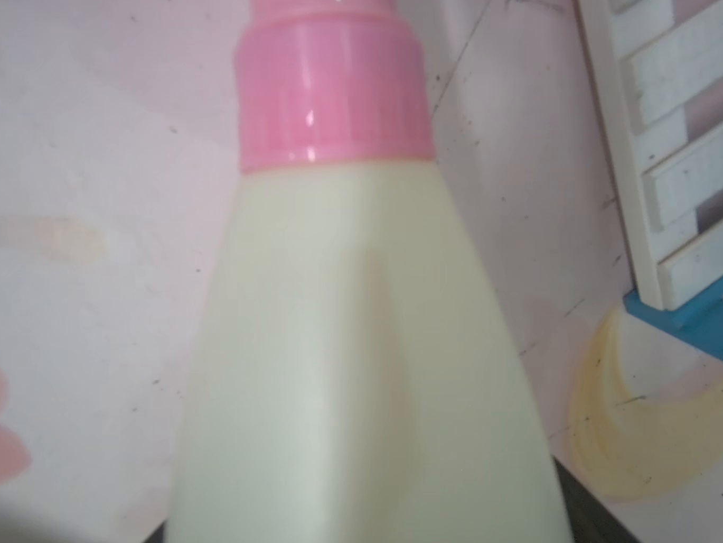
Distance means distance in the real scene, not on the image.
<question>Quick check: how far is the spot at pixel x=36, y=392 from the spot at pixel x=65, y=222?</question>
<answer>Around 4.6 centimetres, point to point.</answer>
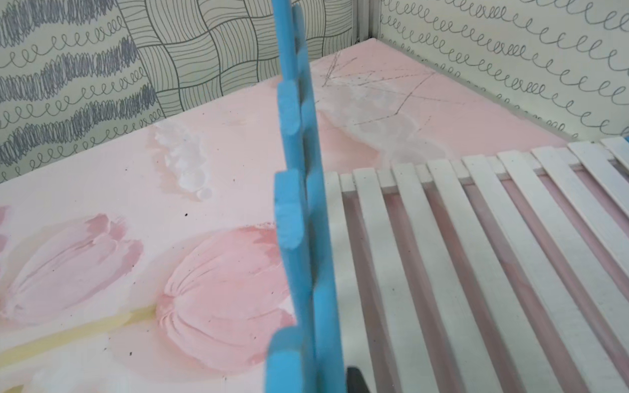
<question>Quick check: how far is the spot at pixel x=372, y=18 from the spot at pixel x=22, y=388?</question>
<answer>Around 55.9 centimetres, point to point.</answer>
